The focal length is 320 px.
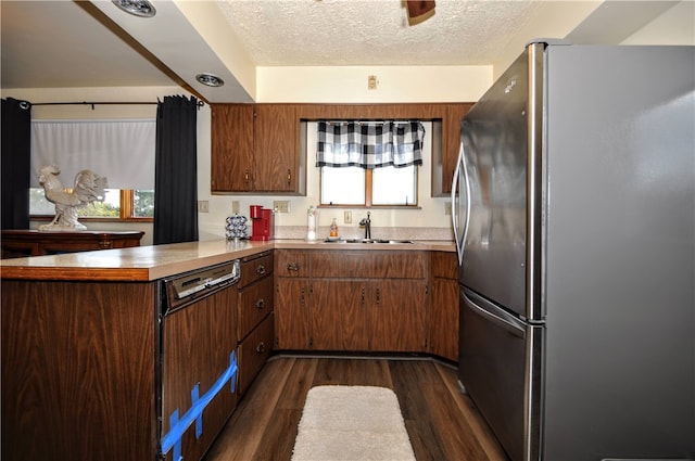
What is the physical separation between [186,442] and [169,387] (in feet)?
0.92

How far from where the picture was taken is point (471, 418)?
1.78 m

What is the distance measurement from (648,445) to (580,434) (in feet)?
0.86

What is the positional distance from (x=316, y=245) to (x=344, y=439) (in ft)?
4.40

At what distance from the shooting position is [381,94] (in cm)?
291

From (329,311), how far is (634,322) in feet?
6.03

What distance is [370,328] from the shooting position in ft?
8.31

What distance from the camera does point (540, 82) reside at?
1200mm

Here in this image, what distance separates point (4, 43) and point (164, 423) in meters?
3.26

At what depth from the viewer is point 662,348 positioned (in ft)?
3.91

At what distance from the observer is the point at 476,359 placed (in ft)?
5.82

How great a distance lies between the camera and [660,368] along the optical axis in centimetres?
120

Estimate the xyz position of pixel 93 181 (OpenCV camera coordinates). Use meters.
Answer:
(-2.33, -0.45, 2.94)

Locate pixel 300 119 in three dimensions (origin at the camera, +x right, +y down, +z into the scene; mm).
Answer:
(-422, -990, 2852)

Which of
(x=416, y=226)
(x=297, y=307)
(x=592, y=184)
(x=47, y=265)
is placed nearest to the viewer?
(x=47, y=265)

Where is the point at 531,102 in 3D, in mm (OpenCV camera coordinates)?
(701, -488, 1215)

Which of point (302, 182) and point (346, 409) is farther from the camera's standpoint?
point (302, 182)

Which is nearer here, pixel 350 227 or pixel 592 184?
pixel 592 184

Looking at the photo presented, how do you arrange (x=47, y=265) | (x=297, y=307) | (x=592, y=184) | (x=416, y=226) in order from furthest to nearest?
(x=416, y=226), (x=297, y=307), (x=592, y=184), (x=47, y=265)

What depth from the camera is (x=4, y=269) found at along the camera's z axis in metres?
0.97

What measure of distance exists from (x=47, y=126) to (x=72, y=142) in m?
0.31

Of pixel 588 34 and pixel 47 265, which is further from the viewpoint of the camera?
pixel 588 34

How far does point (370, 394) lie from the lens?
1999mm
